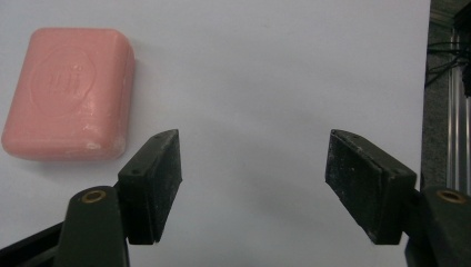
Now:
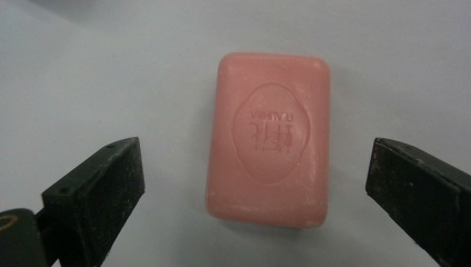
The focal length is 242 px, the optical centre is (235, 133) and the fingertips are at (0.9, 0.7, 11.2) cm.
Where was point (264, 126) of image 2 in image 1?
[57, 75]
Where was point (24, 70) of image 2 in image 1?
out of view
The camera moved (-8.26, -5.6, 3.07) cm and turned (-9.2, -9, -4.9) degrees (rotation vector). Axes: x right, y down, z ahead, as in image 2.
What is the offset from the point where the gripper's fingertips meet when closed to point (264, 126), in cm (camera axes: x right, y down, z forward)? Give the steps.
Same point in image 1: (57, 75)
Lens distortion: small
Without the rotation = (57, 75) rotated by (9.2, 9, 4.9) degrees = (109, 27)
Parallax in x = 109 - 264 = -155 px
Pixels from centre = 109 - 235 = -126 px
Depth = (focal length · move right - pixels from centre · move ahead) / parallax = (242 · (-8.26) - (-126) · 3.07) / (-155) = (-1998.92 - (-386.82)) / (-155) = -1612.1 / (-155) = 10.4 cm
Right of the camera = (x - centre x) · depth / focal length = (264 - 235) · 10.4 / 242 = 1.2 cm
Down from the camera = (y - centre y) · depth / focal length = (126 - 133) · 10.4 / 242 = -0.3 cm
From the fingertips = (right, down, depth) - fingertips = (1.2, -0.3, 10.4) - (0.9, 0.7, 11.2) = (0.3, -1.0, -0.8) cm
Would the fingertips close on that exact spot? maybe
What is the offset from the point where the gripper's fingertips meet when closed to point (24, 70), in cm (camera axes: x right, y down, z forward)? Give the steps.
Same point in image 1: out of view, so can't triangulate
Estimated depth ≈ 15.1 cm
Right of the camera = (x - centre x) · depth / focal length = (24 - 235) · 15.1 / 242 = -13.2 cm
Down from the camera = (y - centre y) · depth / focal length = (70 - 133) · 15.1 / 242 = -3.9 cm
From the fingertips = (right, down, depth) - fingertips = (-13.2, -3.9, 15.1) - (0.9, 0.7, 11.2) = (-14.1, -4.6, 3.9) cm
Would the fingertips close on that exact spot? no
